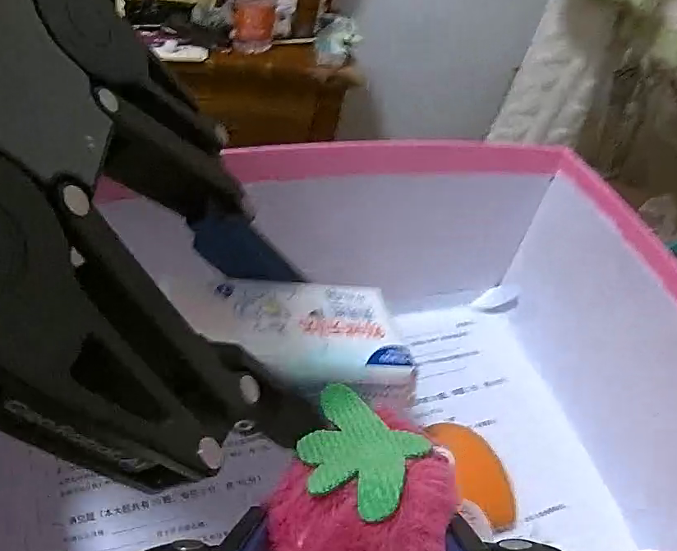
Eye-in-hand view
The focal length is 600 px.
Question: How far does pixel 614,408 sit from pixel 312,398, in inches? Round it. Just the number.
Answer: 7

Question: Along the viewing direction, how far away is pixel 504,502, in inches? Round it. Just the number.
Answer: 9

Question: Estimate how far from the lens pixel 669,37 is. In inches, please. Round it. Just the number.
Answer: 25

